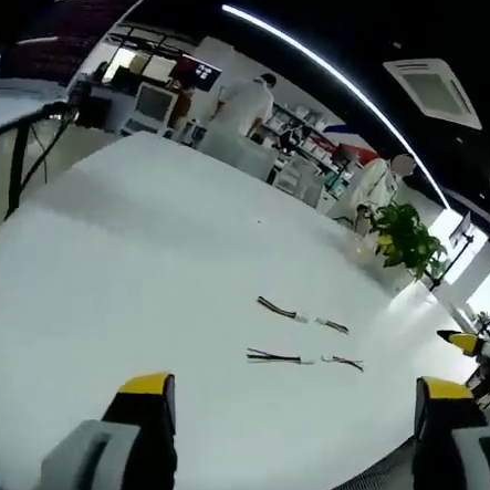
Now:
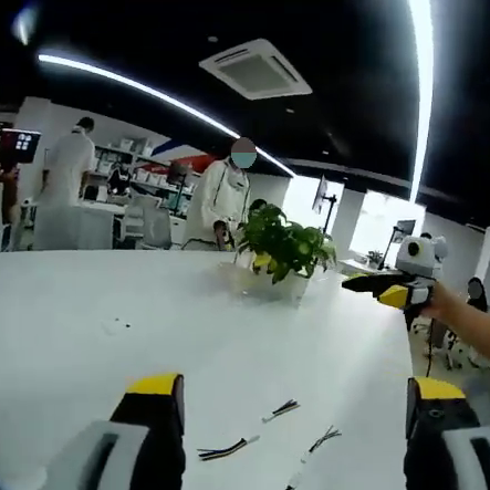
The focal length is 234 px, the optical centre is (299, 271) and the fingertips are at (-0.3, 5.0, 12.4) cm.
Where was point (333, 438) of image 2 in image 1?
[357, 369]
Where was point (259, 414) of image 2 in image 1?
[317, 314]
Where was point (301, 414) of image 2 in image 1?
[345, 339]
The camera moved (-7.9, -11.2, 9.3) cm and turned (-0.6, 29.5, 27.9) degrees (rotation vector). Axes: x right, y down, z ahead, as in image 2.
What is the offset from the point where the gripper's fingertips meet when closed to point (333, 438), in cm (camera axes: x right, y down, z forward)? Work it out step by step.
Same point in image 1: (357, 369)
Lens distortion: too large to triangulate
Depth ≈ 28.2 cm
Right of the camera ≈ 5.2 cm
Down from the camera ≈ 25.0 cm
Offset = (right, down, depth) − fingertips = (5.2, 25.0, 28.2) − (-0.3, 5.0, 12.4) = (5.5, 20.0, 15.8) cm
If I closed now, would that point be between the fingertips? no
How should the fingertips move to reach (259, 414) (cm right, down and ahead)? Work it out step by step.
Same point in image 1: (317, 314)
Lens distortion: too large to triangulate
Depth ≈ 30.0 cm
Right of the camera ≈ -5.9 cm
Down from the camera ≈ 21.4 cm
Offset = (right, down, depth) − fingertips = (-5.9, 21.4, 30.0) − (-0.3, 5.0, 12.4) = (-5.6, 16.4, 17.6) cm
If I closed now, would that point be between the fingertips? no
